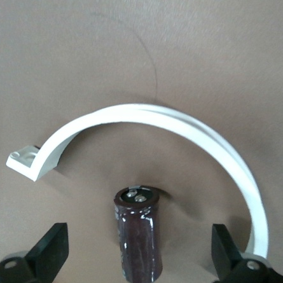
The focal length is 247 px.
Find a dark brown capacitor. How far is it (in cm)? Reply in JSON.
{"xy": [138, 237], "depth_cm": 15.8}
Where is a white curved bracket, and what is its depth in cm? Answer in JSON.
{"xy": [161, 119], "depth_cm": 13.2}
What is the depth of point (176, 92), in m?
0.149
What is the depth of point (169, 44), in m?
0.141
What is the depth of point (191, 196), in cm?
16.8
